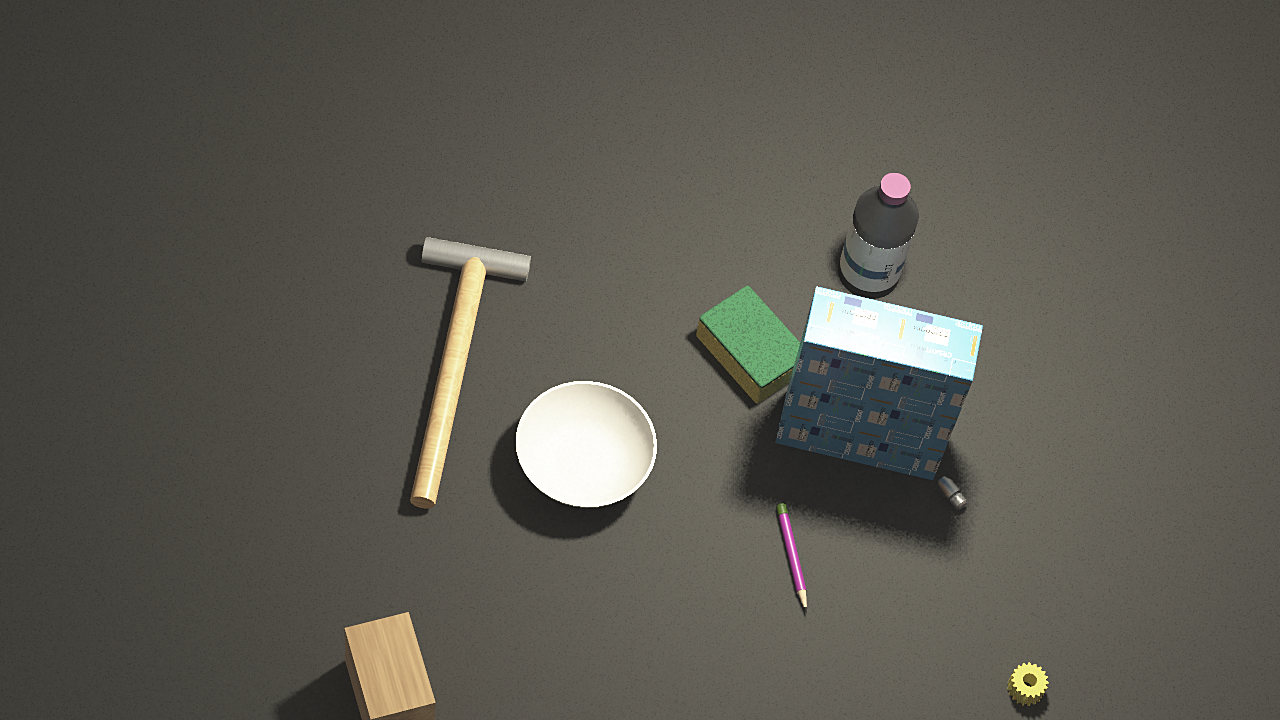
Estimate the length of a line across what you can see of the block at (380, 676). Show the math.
True span: about 6.7 cm
Endpoints: (352, 684), (423, 664)
Span in the image = sqrt((423 - 352)^2 + (684 - 664)^2) = 74 px
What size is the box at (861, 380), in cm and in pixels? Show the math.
True span: about 16.6 cm
Endpoints: (794, 364), (962, 404)
Span in the image = sqrt((962 - 794)^2 + (404 - 364)^2) = 173 px
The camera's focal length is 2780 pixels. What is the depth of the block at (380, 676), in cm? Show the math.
Distance = focal length * true span / span in the image = 2780 * 6.7 / 74 = 251.7 cm
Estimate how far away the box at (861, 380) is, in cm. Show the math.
Distance = focal length * true span / span in the image = 2780 * 16.6 / 173 = 266.8 cm
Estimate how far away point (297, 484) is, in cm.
275.3
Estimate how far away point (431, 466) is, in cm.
274.7
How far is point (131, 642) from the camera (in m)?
2.657
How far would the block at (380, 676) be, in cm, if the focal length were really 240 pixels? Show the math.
Distance = focal length * true span / span in the image = 240 * 6.7 / 74 = 21.7 cm
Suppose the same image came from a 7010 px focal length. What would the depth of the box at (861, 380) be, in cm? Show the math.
Distance = focal length * true span / span in the image = 7010 * 16.6 / 173 = 672.6 cm
